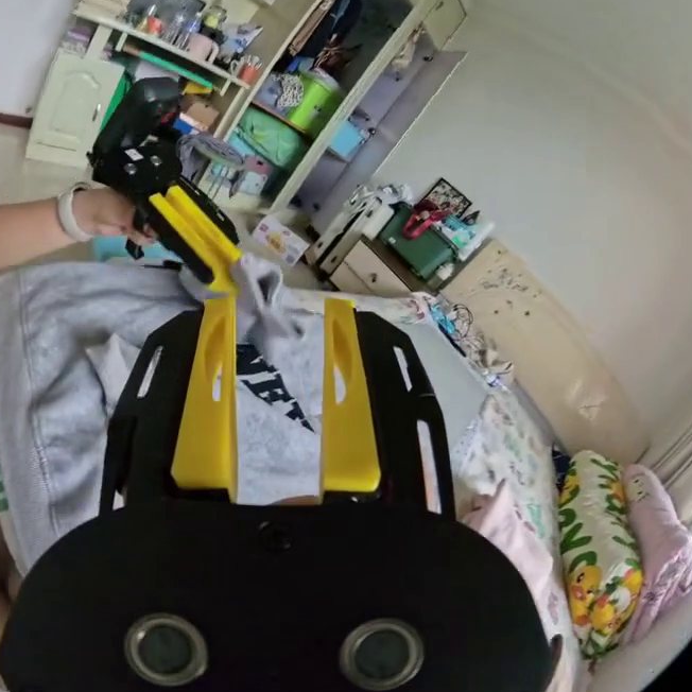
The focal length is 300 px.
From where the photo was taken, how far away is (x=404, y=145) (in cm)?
240.4

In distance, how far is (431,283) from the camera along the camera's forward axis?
2.356 meters

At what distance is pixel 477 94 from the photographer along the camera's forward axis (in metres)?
2.015

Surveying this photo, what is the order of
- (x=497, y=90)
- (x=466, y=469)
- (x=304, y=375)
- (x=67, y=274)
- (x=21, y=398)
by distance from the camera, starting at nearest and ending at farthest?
(x=21, y=398) < (x=67, y=274) < (x=304, y=375) < (x=466, y=469) < (x=497, y=90)

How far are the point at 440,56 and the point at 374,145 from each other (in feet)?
3.942

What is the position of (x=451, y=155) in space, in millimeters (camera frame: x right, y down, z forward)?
(1022, -1614, 2265)

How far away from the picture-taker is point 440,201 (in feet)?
7.853

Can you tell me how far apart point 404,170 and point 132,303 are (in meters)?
2.731

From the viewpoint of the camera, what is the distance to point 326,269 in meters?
2.406

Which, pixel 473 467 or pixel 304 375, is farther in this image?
pixel 473 467

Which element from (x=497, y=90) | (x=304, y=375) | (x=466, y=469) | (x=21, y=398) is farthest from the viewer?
(x=497, y=90)

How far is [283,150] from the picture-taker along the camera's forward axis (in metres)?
2.136

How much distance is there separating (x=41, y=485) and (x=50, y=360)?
157 millimetres

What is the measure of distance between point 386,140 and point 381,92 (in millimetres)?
523

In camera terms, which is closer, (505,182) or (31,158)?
(31,158)

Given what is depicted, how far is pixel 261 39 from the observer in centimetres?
138.7

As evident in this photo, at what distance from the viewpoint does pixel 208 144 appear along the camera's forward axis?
1331mm

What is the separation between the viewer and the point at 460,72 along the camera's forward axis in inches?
78.91

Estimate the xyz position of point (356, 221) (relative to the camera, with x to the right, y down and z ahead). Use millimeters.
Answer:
(106, -968, 2232)

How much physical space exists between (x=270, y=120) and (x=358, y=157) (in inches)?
41.11

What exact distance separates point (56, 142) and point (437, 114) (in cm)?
310.3

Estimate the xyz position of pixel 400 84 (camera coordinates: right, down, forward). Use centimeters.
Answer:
(70.3, -251.6, 225.4)

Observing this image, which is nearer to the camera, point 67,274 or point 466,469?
point 67,274
